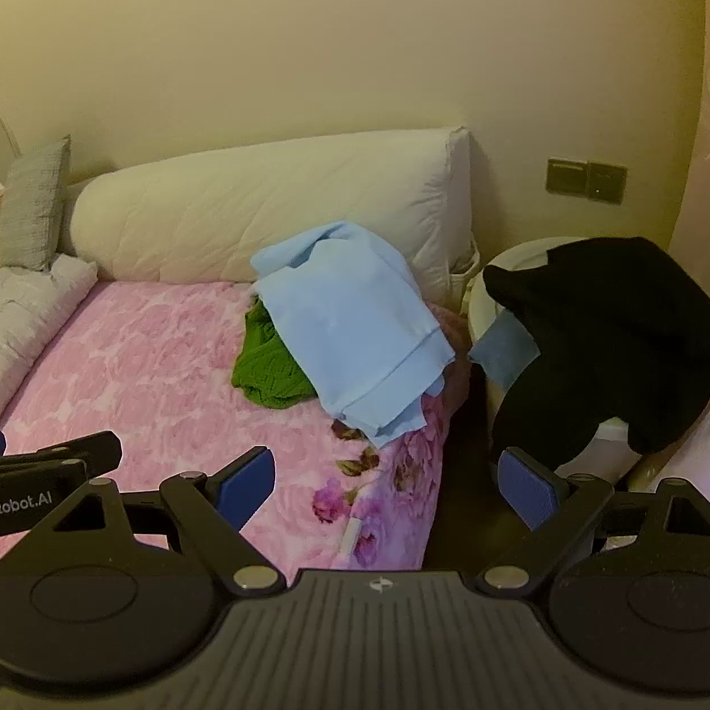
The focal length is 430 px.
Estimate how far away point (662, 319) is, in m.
0.464
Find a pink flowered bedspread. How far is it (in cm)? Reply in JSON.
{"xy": [142, 360], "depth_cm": 76.3}
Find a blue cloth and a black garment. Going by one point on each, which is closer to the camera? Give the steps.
Blue cloth: at (340, 294), depth ≈ 63.2 cm
Black garment: at (629, 338), depth ≈ 48.7 cm
Depths: 48.7 < 63.2
Answer: black garment
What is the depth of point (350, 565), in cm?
48.2
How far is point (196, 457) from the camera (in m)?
0.601
